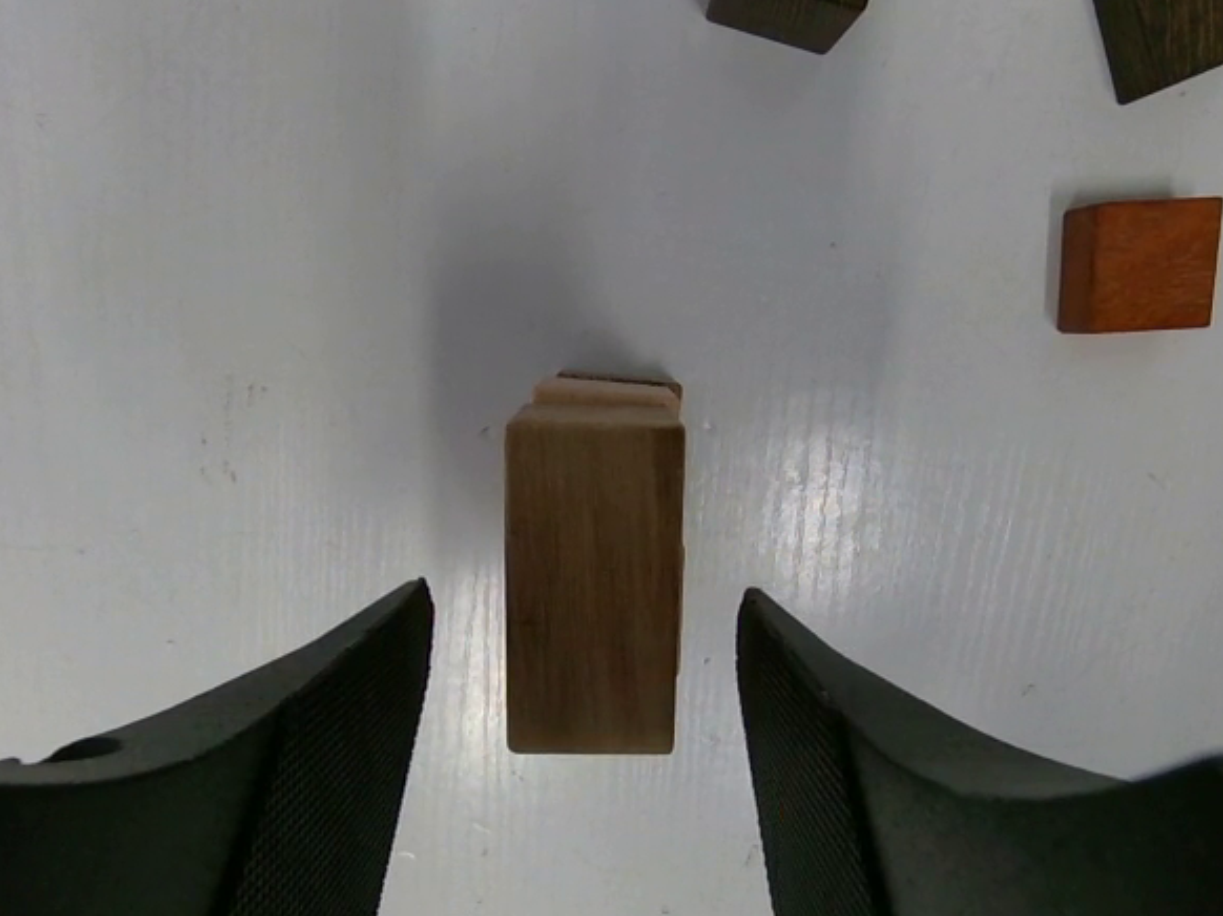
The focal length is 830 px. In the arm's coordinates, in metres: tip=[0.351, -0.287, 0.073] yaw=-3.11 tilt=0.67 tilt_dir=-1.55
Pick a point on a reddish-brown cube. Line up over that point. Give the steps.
Reddish-brown cube: pixel (1142, 257)
Going straight down, the gripper lands at: (580, 600)
Offset right in the picture ≈ 0.127 m
Offset up in the picture ≈ 0.065 m
Picture right, in the arm's axes = (cos(yaw), sin(yaw)) = (cos(-3.11), sin(-3.11)) = (-1.000, -0.032)
Picture up, in the arm's axes = (-sin(yaw), cos(yaw)) = (0.032, -1.000)
Move = offset right × picture right + offset up × picture up = 0.127 × (-1.000, -0.032) + 0.065 × (0.032, -1.000) = (-0.125, -0.069) m
Target = tip + move = (0.351, -0.287) + (-0.125, -0.069) = (0.226, -0.356) m
Length of the move = √((-0.125)² + (-0.069)²) = 0.143 m
Lined up to begin with (within 0.02 m)? 0.143 ≥ 0.02, so no
